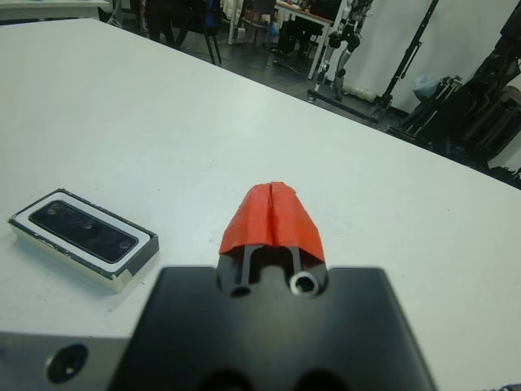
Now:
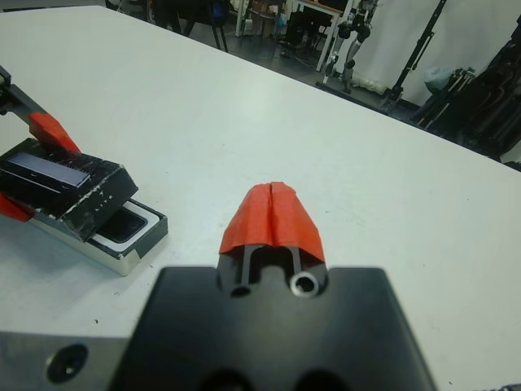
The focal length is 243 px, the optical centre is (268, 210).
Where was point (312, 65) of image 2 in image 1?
[304, 73]
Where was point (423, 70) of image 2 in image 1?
[412, 78]
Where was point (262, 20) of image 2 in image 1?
[254, 29]
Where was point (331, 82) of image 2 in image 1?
[323, 90]
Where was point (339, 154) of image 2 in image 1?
[325, 167]
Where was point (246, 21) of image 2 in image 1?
[238, 30]
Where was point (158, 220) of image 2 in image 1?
[149, 239]
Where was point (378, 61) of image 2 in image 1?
[368, 70]
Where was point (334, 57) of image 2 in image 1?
[326, 66]
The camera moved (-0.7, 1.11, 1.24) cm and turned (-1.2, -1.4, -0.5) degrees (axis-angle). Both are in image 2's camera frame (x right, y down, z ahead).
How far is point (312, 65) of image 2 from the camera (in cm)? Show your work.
In image 1: (304, 73)
Lens distortion: small
Without the rotation = (304, 73) rotated by (1.2, 1.4, 0.5) degrees = (312, 66)
Disparity in y = 66 - 65 = 1 px, too small to triangulate
Depth by eye: about 350.8 cm
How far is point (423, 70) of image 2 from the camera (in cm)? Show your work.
In image 1: (412, 78)
Lens distortion: small
Without the rotation = (412, 78) rotated by (1.2, 1.4, 0.5) degrees = (423, 71)
Disparity in y = 71 - 70 = 1 px, too small to triangulate
Depth by eye: about 276.7 cm
